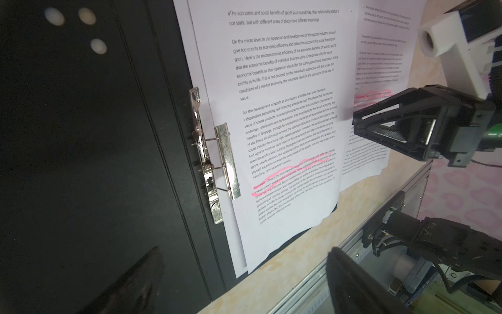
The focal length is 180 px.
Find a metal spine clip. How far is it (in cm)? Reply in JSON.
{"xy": [222, 139], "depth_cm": 14.6}
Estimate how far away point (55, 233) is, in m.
0.124
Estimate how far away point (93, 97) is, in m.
0.116
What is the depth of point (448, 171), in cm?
58.4
